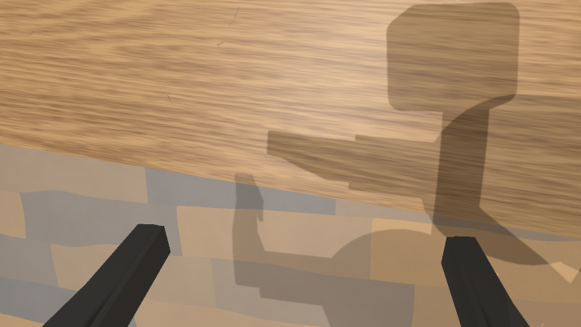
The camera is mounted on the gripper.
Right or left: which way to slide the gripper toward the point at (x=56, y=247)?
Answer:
For the point at (x=56, y=247), it's left.
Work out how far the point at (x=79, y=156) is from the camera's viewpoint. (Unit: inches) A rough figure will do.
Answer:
Roughly 8 in from the viewpoint.
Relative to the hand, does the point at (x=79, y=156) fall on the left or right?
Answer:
That's left.
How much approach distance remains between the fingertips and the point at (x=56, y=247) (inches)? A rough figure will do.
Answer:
Something like 3 in.
